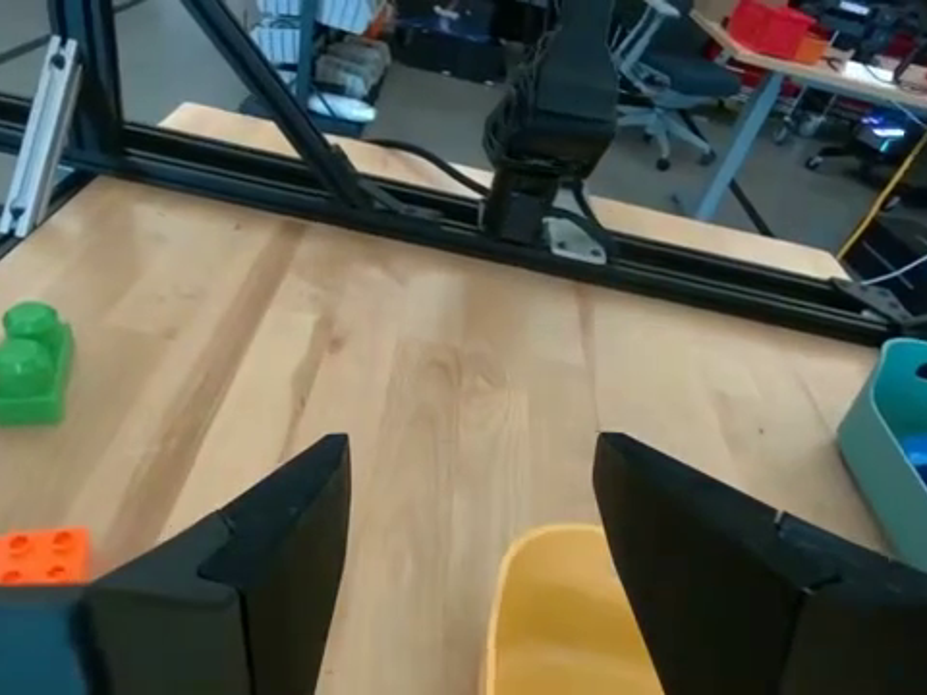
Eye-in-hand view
Question: Where should a highlight box go to cover the green block at x=29, y=360, left or right?
Answer: left

Question: If fog creeps into the image from the top edge, which of the orange block at x=20, y=558 or the green block at x=29, y=360 is swallowed first?
Answer: the green block

